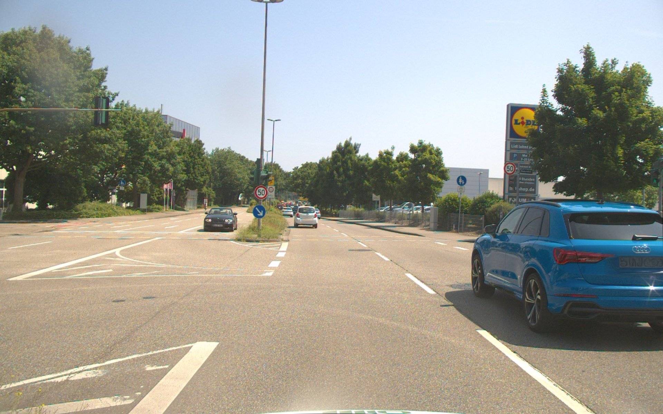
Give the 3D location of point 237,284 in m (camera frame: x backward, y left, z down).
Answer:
(-10.69, 1.90, 1.47)

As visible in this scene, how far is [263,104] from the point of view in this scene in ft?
81.6

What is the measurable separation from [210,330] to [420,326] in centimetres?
260

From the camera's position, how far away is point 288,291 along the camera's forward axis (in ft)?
32.3

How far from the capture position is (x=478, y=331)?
22.4 ft

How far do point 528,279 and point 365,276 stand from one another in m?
5.10

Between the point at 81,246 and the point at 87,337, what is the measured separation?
14416 mm

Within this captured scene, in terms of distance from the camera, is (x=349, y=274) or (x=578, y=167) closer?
(x=349, y=274)

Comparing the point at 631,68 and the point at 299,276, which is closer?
the point at 299,276

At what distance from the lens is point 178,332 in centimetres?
664

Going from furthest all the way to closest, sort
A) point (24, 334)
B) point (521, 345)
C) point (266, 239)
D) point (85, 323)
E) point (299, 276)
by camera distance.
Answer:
point (266, 239) > point (299, 276) > point (85, 323) > point (24, 334) > point (521, 345)

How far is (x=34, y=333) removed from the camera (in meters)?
6.47

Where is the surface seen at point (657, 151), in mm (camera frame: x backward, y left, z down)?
(-24638, -14168, -2207)

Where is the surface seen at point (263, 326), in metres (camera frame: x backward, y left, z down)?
(-6.96, 0.91, 1.47)

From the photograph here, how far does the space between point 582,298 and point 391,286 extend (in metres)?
4.87

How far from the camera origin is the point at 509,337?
6.46 m

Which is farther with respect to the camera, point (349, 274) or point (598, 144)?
point (598, 144)

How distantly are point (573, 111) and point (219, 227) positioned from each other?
1956cm

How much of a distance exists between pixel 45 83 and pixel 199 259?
3705cm

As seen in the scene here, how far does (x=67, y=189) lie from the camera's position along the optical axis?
5479 cm

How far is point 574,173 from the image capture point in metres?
25.2

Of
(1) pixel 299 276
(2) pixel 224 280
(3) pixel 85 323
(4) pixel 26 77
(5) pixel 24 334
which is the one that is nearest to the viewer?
(5) pixel 24 334

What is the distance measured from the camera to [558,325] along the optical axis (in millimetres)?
6281
